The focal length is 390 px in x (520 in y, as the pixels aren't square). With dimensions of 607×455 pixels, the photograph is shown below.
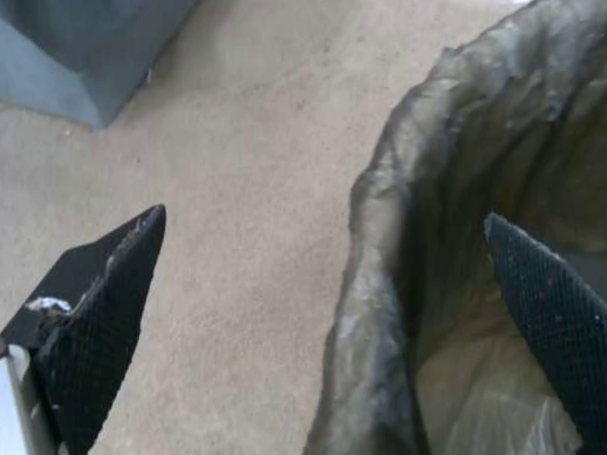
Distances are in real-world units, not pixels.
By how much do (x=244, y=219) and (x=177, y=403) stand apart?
0.164 m

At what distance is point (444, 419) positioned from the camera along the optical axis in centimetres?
32.2

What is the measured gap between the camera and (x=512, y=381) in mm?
330

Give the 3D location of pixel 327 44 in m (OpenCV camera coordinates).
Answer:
(0.035, -0.203, 0.579)

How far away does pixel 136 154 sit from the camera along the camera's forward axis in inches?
19.63

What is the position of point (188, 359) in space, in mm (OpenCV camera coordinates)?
(-110, 95, 367)

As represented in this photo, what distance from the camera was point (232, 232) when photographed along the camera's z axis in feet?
1.421

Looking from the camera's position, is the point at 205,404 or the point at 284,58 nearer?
the point at 205,404

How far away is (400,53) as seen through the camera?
554mm

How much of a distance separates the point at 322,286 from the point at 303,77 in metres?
0.255

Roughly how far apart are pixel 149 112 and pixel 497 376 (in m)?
0.478

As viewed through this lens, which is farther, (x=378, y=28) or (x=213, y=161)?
(x=378, y=28)

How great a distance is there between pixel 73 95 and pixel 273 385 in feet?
1.258

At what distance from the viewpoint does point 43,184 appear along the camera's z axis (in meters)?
0.482

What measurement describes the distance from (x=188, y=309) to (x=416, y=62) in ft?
1.268

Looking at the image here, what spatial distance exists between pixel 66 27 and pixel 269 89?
25.1 centimetres

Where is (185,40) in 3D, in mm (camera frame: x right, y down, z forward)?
(-189, -225, 613)

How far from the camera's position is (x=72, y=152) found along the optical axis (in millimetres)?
508

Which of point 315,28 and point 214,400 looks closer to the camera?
point 214,400

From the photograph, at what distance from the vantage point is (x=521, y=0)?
57.9 centimetres

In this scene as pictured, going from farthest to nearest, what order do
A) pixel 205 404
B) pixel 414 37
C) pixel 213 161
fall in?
pixel 414 37, pixel 213 161, pixel 205 404

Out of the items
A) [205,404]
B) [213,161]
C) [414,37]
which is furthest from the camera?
[414,37]

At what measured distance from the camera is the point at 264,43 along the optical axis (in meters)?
0.593
